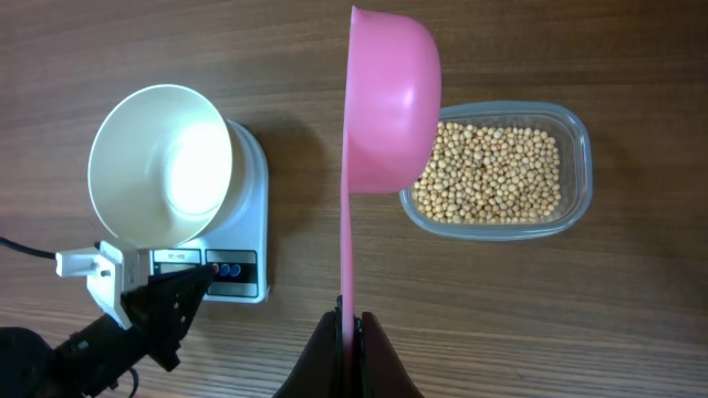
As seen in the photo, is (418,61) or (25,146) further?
(25,146)

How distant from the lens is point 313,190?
0.424 m

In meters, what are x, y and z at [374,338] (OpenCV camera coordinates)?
(0.005, 0.030, 0.076)

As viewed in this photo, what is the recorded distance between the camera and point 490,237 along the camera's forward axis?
315 mm

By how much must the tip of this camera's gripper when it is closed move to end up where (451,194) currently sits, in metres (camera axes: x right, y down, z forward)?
(0.093, -0.039, 0.234)

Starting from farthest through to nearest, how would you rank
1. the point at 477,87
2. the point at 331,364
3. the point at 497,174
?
1. the point at 477,87
2. the point at 497,174
3. the point at 331,364

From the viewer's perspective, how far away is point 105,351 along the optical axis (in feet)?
1.027

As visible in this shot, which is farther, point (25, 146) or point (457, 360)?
point (25, 146)

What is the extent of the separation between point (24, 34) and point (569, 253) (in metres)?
0.811

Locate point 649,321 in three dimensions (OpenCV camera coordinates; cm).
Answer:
(28.5, 11.7, 33.8)

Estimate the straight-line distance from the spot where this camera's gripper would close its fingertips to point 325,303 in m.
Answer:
0.326

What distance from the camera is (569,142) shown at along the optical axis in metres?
0.315

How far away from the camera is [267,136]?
444mm

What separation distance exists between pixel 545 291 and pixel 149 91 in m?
0.450

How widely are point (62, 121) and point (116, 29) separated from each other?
15.6cm

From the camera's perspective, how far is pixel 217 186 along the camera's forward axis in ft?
1.349

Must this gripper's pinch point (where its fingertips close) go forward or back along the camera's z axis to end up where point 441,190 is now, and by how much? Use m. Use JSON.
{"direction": "forward", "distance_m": 0.233}

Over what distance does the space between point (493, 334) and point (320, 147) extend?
0.913ft

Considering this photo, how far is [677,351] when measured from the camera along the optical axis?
1.086 ft

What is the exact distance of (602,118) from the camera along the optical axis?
364 mm

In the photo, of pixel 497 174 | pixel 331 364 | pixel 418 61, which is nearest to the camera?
pixel 331 364

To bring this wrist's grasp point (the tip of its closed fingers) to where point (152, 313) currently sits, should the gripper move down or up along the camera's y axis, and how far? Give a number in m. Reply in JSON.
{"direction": "down", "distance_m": 0.073}

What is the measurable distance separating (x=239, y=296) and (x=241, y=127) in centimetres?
19.8

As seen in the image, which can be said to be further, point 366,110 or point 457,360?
point 457,360

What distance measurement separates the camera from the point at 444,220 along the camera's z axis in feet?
1.070

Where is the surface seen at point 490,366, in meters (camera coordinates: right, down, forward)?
(0.143, 0.172, 0.364)

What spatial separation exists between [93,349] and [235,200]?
17.8cm
